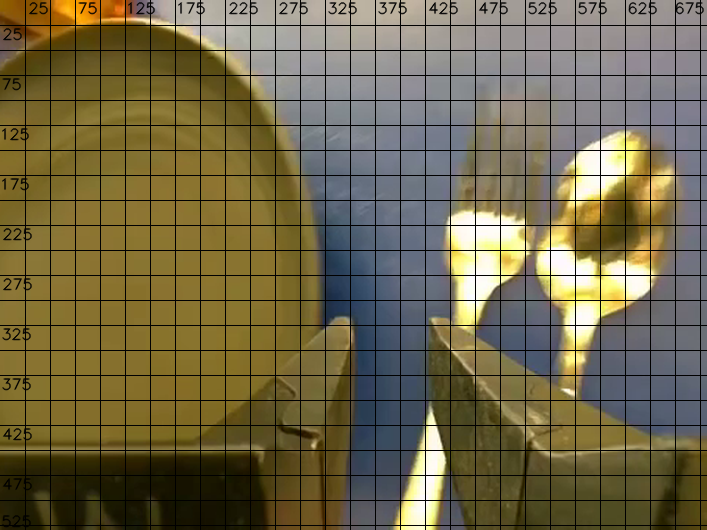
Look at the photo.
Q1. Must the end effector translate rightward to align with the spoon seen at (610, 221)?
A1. Yes

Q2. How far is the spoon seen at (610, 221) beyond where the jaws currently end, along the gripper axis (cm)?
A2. Ignoring sideways offset, the spoon seen at (610, 221) is ahead of the fingertips along the gripper's pointing direction by 5.4 centimeters.

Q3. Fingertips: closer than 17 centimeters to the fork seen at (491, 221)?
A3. Yes

